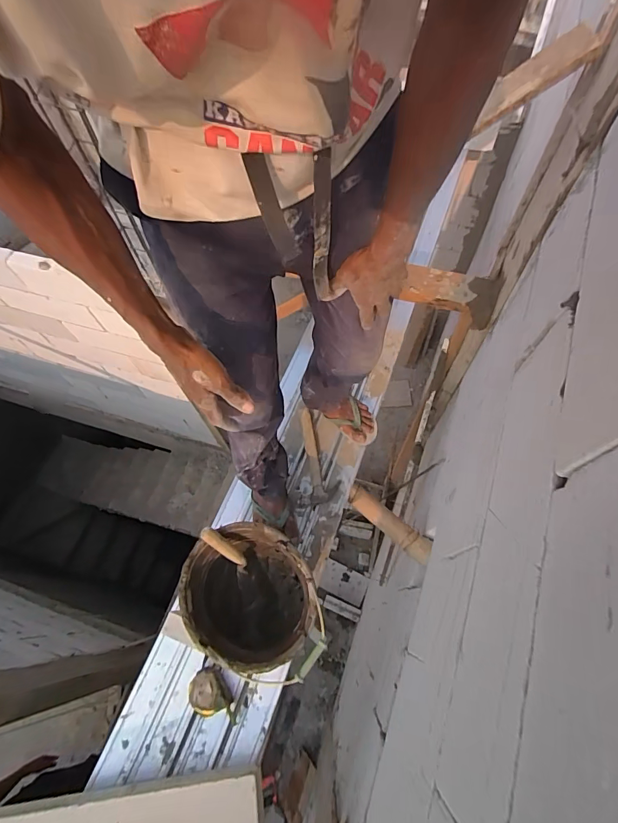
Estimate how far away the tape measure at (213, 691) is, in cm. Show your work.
Edges: (209, 666), (209, 717)
True size parallel to the image plane: about 11.5 cm
Size in the image = 717 - 666 = 51 px
Focal length: about 400 px
Depth = focal length * true size / size in the image = 400 * 11.5 / 51 = 90.2 cm
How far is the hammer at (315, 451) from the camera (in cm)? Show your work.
Edges: (310, 410), (323, 503)
True size parallel to the image plane: about 27.2 cm
Size in the image = sqrt((323 - 310)^2 + (503 - 410)^2) = 94 px
Depth = focal length * true size / size in the image = 400 * 27.2 / 94 = 115.7 cm
